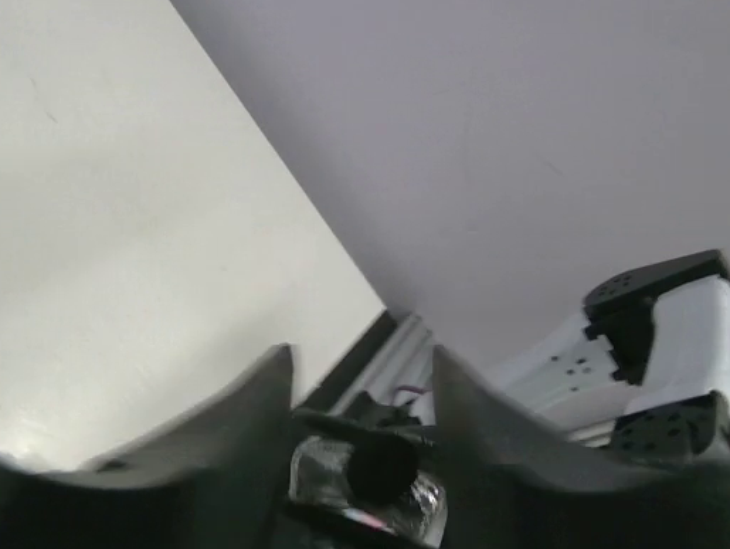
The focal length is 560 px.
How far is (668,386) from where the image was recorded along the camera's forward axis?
0.326m

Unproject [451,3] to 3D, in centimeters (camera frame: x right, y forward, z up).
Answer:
(10.6, 69.0, 33.2)

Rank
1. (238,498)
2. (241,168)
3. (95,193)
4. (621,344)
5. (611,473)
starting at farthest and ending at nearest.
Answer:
(241,168) > (95,193) > (621,344) > (238,498) > (611,473)

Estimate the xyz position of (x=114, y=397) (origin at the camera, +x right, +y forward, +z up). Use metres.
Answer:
(-0.230, 0.506, -0.113)

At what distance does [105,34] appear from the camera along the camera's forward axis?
0.688 meters

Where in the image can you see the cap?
(379,467)

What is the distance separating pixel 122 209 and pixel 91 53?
210 millimetres

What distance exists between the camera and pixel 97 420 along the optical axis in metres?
0.488

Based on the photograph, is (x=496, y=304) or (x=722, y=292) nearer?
(x=722, y=292)

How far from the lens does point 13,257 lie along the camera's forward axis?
1.631 ft

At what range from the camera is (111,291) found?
0.550m

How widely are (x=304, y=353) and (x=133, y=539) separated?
64.2cm

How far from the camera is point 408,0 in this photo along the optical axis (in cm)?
71.1

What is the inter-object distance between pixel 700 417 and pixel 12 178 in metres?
0.588

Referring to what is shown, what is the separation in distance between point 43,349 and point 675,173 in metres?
0.697

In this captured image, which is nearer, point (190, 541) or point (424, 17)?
point (190, 541)

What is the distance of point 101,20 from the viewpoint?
694 millimetres

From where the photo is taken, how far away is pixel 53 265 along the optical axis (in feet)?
1.706
